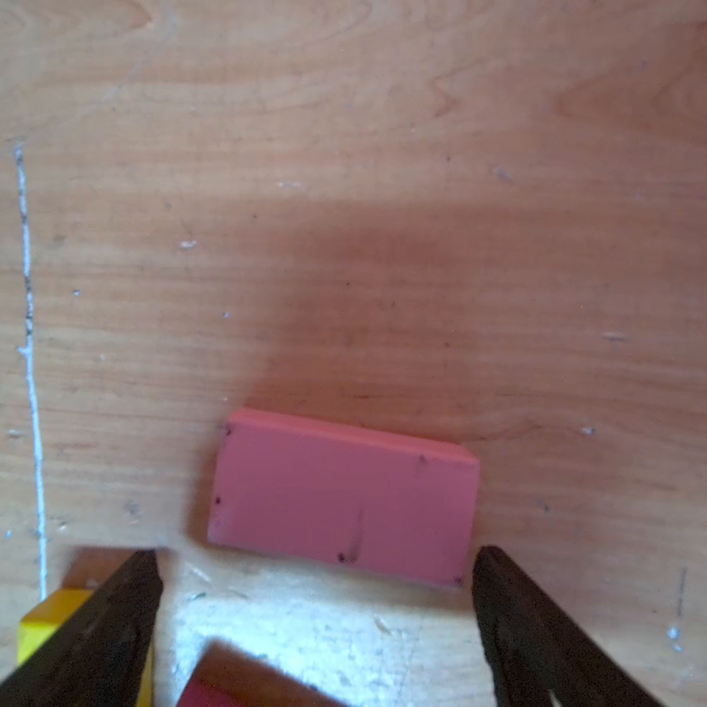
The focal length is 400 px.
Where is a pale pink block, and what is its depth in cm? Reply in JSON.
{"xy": [328, 492], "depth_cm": 9.4}
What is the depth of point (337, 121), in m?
0.112
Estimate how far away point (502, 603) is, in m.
0.084
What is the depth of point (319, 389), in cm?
11.0
